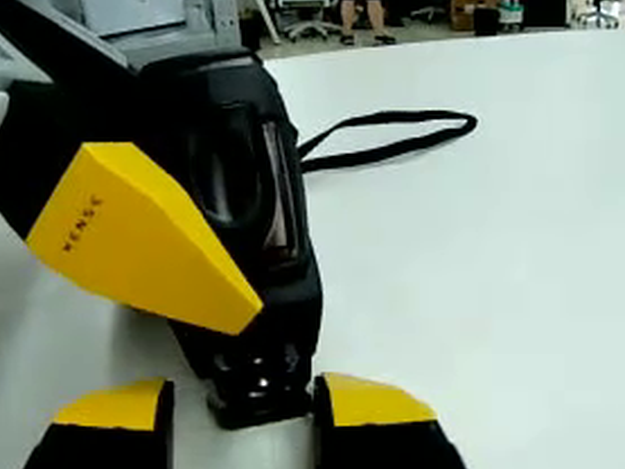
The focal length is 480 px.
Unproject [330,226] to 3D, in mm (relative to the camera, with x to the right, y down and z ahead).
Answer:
(8, -3, 207)

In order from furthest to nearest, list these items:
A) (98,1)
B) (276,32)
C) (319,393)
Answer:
(276,32), (98,1), (319,393)

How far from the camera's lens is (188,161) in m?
0.114

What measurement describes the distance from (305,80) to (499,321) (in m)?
0.319

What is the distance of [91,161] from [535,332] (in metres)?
0.139

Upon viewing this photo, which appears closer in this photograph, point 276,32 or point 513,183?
point 513,183

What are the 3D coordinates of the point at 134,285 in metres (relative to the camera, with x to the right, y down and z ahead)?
(-0.035, 0.011, 0.091)

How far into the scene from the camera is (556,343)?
0.138 metres

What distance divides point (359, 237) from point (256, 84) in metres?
0.093

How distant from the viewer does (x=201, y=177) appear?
11.5 cm

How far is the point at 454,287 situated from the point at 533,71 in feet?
1.086

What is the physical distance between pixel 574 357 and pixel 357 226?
0.107 metres

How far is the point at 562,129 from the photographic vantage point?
0.281 meters

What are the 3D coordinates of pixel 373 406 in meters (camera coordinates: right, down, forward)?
(0.014, 0.037, 0.097)

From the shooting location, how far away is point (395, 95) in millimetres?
359

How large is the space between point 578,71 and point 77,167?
1.535 ft

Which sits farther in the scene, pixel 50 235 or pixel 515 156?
pixel 515 156

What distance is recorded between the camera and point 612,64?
42.2cm

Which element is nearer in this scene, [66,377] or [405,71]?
[66,377]

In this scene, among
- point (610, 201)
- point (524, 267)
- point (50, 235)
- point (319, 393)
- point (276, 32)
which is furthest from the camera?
point (276, 32)

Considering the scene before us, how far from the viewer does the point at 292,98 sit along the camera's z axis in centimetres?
37.1

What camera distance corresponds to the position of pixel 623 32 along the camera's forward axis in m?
0.588

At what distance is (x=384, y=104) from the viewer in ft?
1.119
